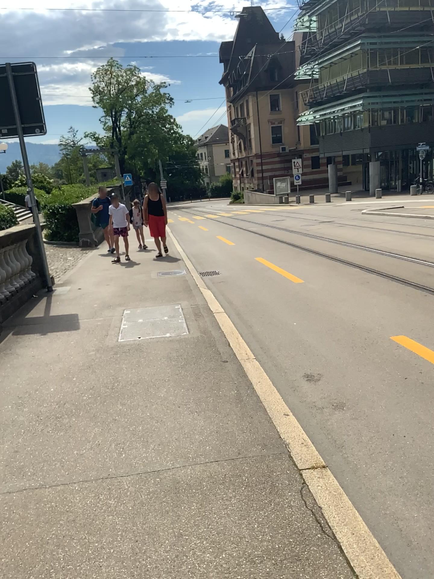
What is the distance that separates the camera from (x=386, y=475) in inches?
98.1

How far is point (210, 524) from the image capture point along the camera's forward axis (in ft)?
6.93

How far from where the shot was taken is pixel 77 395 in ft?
11.9

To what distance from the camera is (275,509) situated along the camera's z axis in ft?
7.18

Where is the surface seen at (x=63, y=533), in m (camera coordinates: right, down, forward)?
(-0.68, 1.11, 2.14)

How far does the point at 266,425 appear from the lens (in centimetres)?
296

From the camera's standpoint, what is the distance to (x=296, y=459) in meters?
2.56

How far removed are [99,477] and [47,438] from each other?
63 centimetres

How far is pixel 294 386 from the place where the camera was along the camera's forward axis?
3.74 m

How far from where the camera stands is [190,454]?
269 cm

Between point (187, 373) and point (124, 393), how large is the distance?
557mm

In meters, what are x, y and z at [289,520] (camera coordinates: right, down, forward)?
(0.32, 1.04, 2.11)

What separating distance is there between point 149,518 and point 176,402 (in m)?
1.21

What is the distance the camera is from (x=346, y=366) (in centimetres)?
402

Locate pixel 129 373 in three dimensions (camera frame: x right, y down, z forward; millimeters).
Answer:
(-727, 750, 4027)

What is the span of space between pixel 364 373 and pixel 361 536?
6.47 feet

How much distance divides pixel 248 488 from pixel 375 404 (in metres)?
1.34
